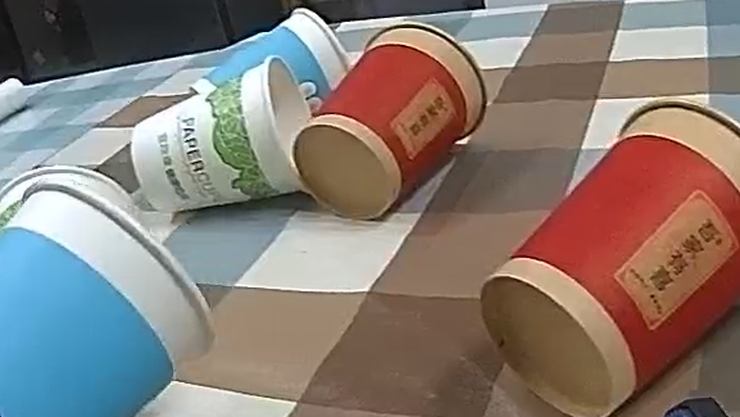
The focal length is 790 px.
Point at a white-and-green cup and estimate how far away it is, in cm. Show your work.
Position in the image: (226, 144)
Endpoints: (212, 88), (235, 202)
Size in the image = sqrt((235 - 212)**2 + (202 - 88)**2) = 116 px
True size ~ 6.1 cm
Depth = focal length * true size / size in the image = 790 * 6.1 / 116 = 41.5 cm
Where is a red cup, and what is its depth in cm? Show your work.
Position in the image: (411, 98)
Endpoints: (328, 206), (456, 42)
Size in the image = sqrt((456 - 328)**2 + (206 - 42)**2) = 208 px
True size ~ 10.6 cm
Depth = focal length * true size / size in the image = 790 * 10.6 / 208 = 40.3 cm
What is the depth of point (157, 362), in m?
0.202
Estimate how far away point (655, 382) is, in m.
0.230
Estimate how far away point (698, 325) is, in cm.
21.2
